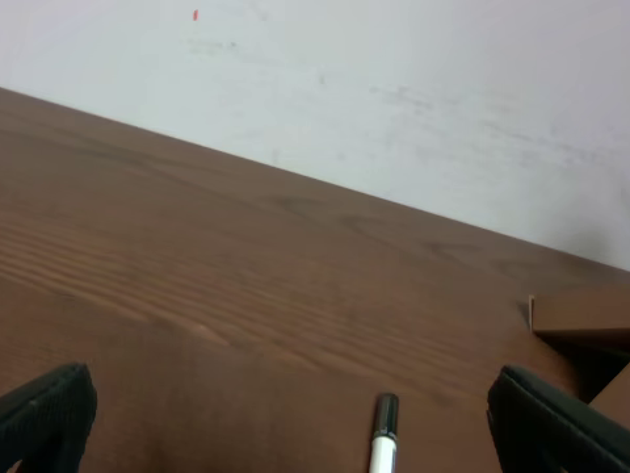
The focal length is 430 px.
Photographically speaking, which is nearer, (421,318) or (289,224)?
(421,318)

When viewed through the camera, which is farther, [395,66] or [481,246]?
[481,246]

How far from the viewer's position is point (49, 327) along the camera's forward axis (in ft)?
0.945

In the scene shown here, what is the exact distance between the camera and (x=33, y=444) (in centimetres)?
7.3

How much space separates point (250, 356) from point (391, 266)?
224 mm

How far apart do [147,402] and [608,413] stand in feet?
1.110

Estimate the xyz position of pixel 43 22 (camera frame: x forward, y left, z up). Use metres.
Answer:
(0.556, 0.371, 0.292)

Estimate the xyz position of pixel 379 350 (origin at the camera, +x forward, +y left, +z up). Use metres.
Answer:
(0.368, -0.055, -0.097)

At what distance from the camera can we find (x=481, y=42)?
0.526m

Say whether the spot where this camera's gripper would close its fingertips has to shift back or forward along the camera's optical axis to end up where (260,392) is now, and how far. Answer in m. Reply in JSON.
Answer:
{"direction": "forward", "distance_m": 0.202}

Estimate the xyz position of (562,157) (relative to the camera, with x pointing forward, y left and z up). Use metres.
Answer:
(0.581, -0.326, 0.105)

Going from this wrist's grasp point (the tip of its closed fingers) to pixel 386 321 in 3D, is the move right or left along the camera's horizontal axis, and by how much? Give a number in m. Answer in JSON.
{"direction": "right", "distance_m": 0.073}

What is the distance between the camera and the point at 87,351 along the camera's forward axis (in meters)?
0.282

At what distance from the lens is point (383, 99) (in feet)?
1.861

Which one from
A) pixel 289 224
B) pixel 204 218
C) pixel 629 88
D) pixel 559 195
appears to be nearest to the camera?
pixel 204 218

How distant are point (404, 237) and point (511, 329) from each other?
16.5 cm

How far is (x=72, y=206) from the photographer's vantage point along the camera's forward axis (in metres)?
0.410

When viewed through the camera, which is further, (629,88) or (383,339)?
(629,88)

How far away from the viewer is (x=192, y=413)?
0.267 m

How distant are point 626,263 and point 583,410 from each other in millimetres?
703

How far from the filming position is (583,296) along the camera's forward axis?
40.7 cm

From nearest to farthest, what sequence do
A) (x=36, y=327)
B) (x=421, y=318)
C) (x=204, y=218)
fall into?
(x=36, y=327), (x=421, y=318), (x=204, y=218)

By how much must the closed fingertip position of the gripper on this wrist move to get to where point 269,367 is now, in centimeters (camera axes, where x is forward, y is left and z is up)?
(22.2, 2.7, -6.4)

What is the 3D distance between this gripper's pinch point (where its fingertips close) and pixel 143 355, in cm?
23.4

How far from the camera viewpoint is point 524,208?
620mm

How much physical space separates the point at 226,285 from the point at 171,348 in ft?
0.291
